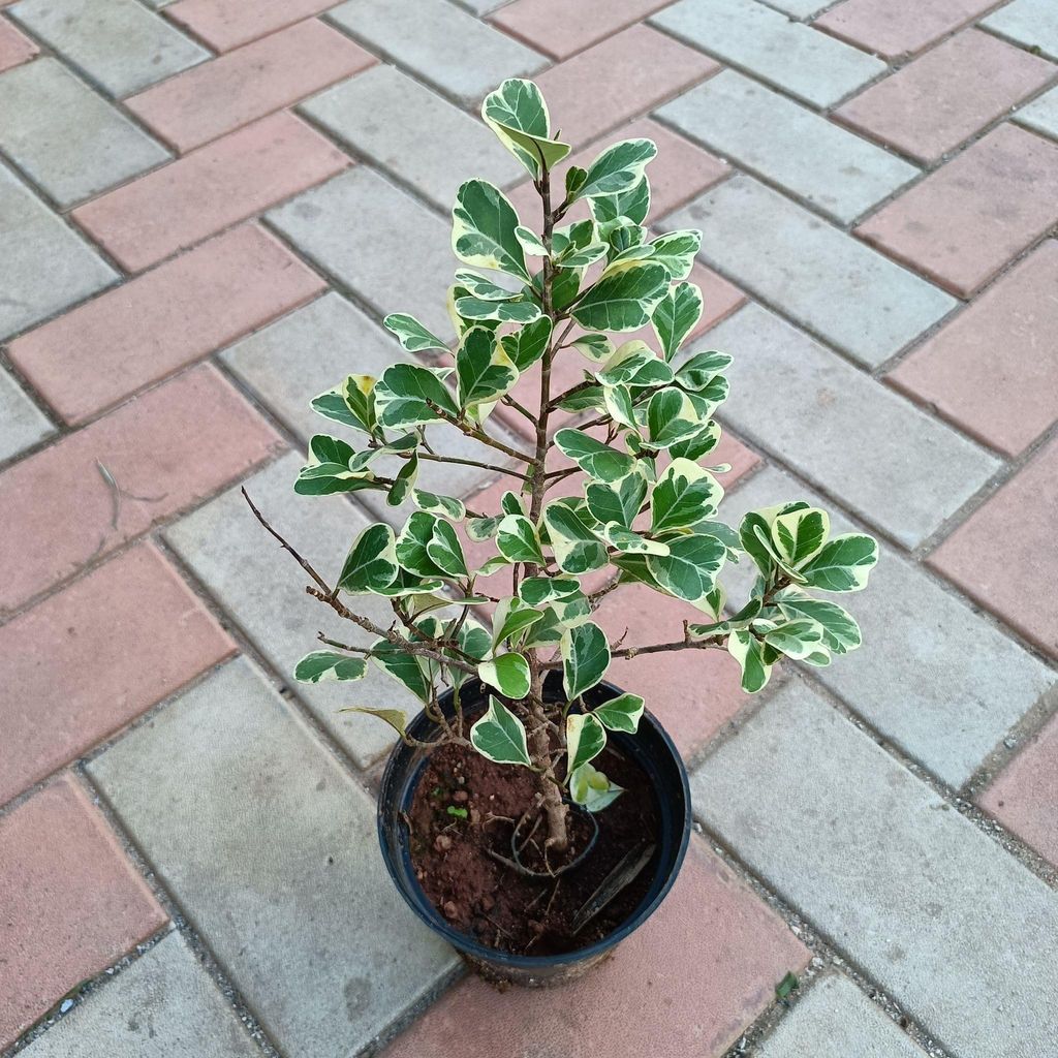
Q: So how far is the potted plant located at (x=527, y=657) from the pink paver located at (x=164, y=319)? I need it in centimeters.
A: 44.2 cm.
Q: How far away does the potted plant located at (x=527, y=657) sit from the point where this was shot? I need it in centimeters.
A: 65.4 cm.
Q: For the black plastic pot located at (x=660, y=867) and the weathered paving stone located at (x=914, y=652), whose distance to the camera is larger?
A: The weathered paving stone.
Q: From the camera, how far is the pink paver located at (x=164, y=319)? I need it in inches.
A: 39.1 in.
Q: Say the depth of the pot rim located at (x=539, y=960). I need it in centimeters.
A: 66.9 cm.
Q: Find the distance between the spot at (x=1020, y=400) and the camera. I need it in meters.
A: 0.938 m.
